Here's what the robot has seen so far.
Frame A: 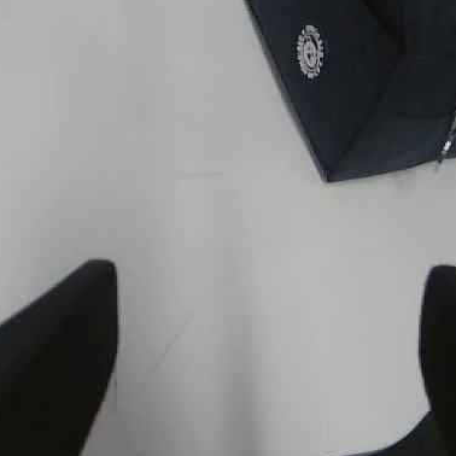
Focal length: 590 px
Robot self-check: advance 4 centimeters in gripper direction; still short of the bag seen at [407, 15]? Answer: Yep.
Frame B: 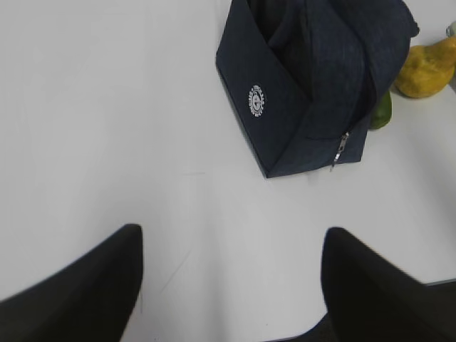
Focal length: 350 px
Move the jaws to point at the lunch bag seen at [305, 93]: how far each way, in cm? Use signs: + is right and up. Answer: [+4.1, +3.6]
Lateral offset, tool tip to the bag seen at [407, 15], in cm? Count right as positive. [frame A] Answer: +4.3
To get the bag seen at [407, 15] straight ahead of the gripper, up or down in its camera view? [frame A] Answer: up
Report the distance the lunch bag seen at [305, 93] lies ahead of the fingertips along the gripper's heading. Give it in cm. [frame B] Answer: 9.9
